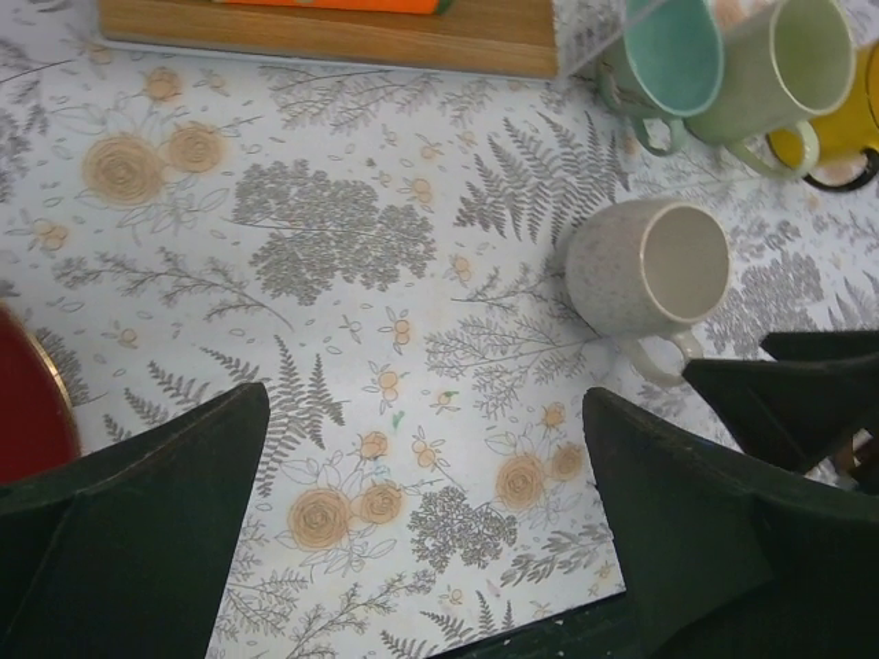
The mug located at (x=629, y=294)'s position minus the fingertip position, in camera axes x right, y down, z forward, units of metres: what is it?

(0.127, -0.043, 0.186)

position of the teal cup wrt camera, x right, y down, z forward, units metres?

(0.178, -0.201, 0.409)

